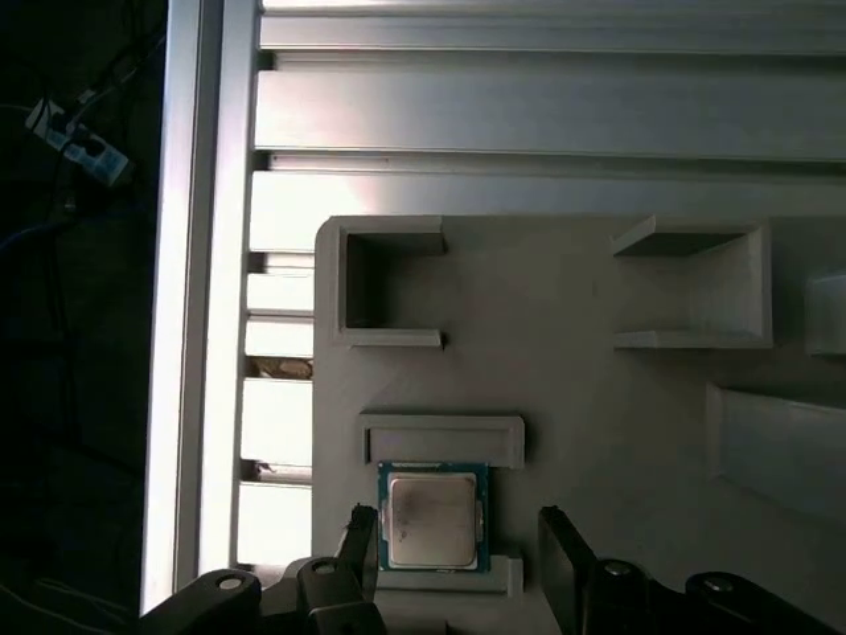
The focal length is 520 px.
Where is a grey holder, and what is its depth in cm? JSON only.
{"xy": [711, 263], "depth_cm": 16.9}
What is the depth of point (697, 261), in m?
0.178
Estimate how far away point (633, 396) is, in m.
0.186
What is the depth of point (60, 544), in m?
1.068
